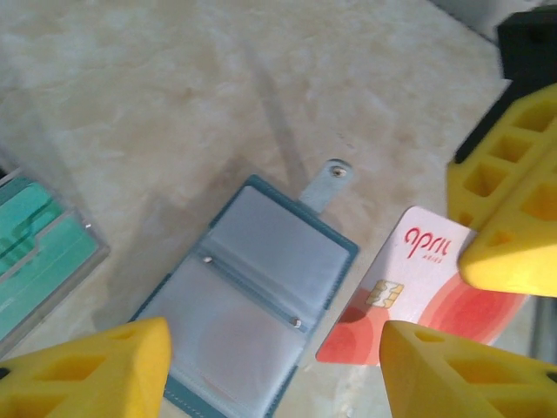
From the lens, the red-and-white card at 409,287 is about 0.101 m away.
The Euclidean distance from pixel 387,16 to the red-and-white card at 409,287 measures 0.446 m.
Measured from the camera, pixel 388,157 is 0.330 m away.
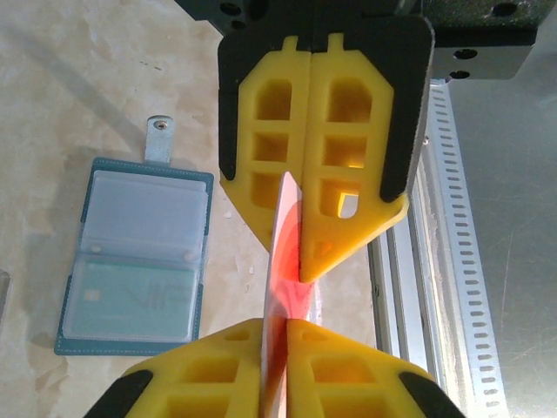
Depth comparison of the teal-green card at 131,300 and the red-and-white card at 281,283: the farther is the teal-green card.
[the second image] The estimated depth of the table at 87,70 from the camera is 0.316 m.
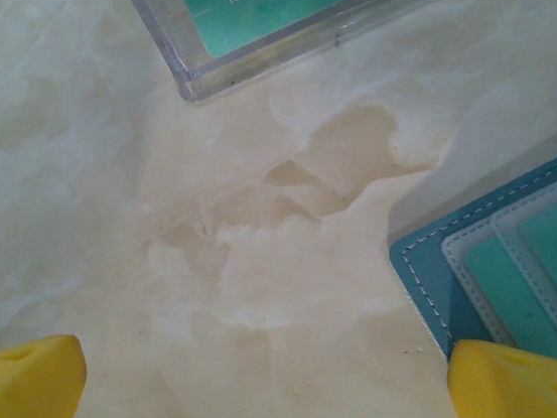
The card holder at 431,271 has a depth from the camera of 0.098 m.
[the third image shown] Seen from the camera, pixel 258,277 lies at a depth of 0.110 m.
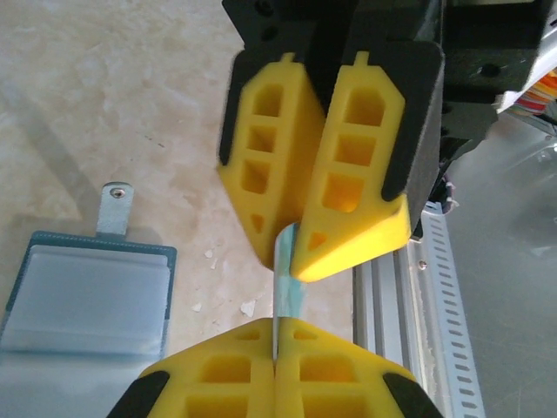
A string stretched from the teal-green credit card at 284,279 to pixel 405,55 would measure 0.065 m.
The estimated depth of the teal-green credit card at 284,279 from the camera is 0.094 m.
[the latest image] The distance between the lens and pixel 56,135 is 0.299 m.
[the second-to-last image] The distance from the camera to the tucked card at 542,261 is 0.093 m.
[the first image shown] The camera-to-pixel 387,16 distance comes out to 0.436 m.
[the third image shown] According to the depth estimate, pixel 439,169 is 0.110 m from the camera.
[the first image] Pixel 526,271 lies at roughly 0.094 m from the camera.
